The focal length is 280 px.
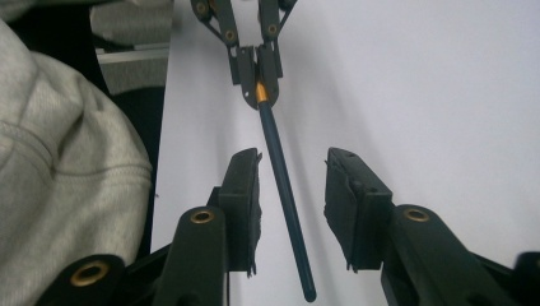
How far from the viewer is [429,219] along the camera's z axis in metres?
0.067

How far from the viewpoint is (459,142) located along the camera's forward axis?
0.239m

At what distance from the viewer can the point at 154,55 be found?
4.043 ft

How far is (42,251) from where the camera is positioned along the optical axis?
198 millimetres

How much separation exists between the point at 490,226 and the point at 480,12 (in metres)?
0.270

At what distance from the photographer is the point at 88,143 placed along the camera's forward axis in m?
0.265

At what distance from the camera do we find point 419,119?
0.823 feet

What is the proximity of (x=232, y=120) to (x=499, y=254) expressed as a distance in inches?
8.98

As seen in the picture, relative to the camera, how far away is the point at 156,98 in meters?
0.390

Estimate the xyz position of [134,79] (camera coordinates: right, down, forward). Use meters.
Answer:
(-0.570, -0.314, 1.165)

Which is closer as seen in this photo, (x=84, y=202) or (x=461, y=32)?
(x=84, y=202)

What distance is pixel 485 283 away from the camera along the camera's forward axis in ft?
0.162

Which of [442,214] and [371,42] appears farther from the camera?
[371,42]

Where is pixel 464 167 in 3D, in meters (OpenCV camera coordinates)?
(0.161, 0.011, 0.226)

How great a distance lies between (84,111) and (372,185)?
11.41 inches

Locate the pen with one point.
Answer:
(284, 185)

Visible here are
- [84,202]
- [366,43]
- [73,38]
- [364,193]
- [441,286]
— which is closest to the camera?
[441,286]

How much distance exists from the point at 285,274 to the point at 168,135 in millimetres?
153
